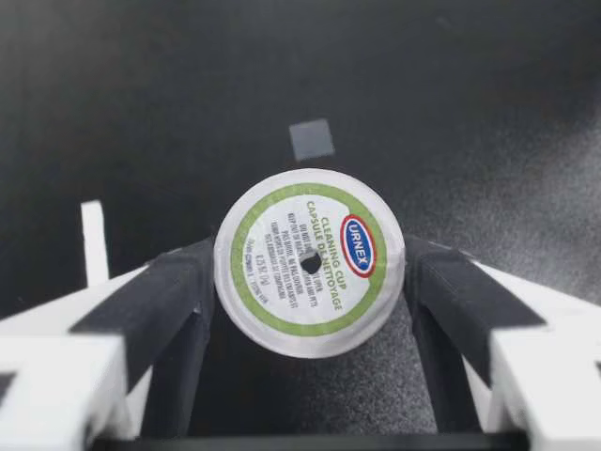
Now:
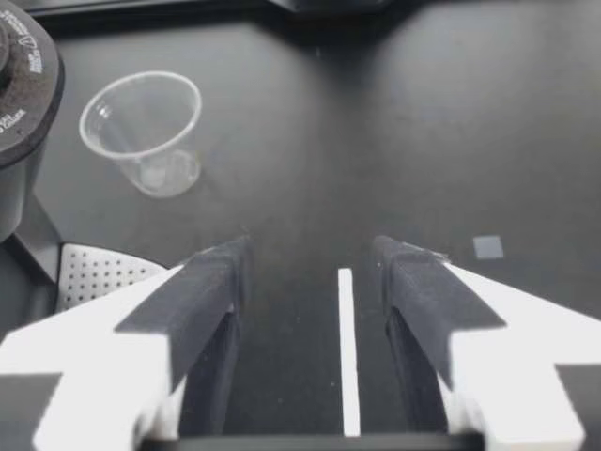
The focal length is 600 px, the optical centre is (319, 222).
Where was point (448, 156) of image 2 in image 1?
out of view
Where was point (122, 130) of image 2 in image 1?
out of view
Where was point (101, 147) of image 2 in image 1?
out of view
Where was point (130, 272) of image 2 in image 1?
out of view
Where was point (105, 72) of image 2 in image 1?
out of view
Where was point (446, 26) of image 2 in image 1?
out of view
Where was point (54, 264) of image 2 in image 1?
out of view
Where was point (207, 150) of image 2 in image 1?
out of view
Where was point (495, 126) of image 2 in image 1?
out of view
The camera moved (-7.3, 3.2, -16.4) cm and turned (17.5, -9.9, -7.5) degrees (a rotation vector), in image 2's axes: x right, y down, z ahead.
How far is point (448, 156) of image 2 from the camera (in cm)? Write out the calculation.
Same point in image 1: out of view, so can't triangulate
Estimated depth ≈ 47.8 cm
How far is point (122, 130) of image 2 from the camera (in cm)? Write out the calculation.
Same point in image 1: out of view, so can't triangulate
Estimated depth ≈ 47.6 cm
